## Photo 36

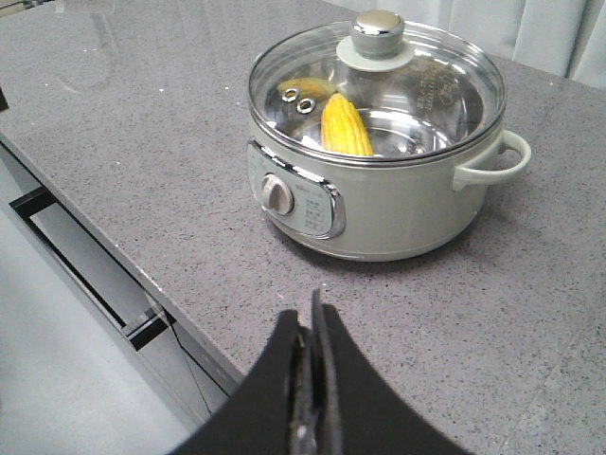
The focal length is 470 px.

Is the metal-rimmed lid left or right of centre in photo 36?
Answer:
right
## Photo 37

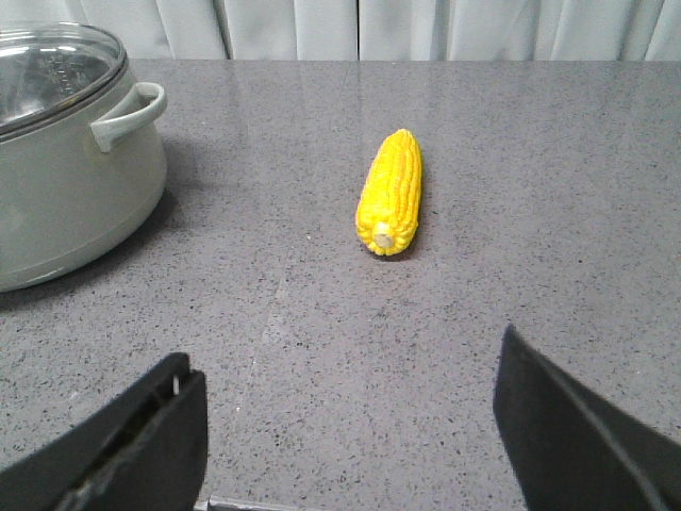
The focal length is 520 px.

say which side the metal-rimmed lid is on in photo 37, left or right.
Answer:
left
